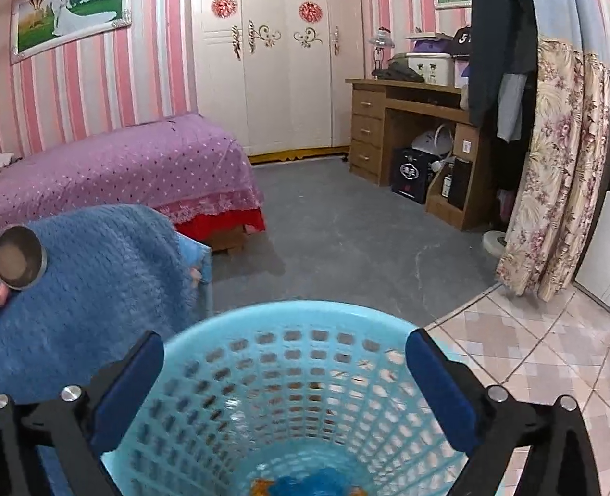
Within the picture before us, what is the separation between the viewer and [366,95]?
182.7cm

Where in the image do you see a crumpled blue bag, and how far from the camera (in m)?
[311, 489], 0.254 m

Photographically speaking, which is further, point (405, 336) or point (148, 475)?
point (405, 336)

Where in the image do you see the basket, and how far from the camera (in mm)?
(282, 311), 238 mm

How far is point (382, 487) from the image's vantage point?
244 mm

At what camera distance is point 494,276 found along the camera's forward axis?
1.074 metres

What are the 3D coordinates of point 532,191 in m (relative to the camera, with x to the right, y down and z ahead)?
(0.753, -0.181, 0.747)

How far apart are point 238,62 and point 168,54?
837 millimetres

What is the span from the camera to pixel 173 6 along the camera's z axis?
1.875 m

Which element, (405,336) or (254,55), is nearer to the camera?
(405,336)

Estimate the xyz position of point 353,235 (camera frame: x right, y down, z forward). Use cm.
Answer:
(22.8, -5.8, 137.9)

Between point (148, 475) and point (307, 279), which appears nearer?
point (148, 475)

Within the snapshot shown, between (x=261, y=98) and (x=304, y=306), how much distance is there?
2.350 m

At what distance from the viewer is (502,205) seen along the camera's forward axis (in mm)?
1352

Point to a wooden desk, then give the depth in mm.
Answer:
(407, 131), 1815 mm

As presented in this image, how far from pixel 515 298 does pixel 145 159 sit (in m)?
1.461

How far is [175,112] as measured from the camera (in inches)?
95.92

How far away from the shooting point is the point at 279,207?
65.74 inches

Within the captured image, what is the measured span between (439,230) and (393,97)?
2.943 ft

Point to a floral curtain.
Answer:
[556, 170]

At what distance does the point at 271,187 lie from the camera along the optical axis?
1.961 m
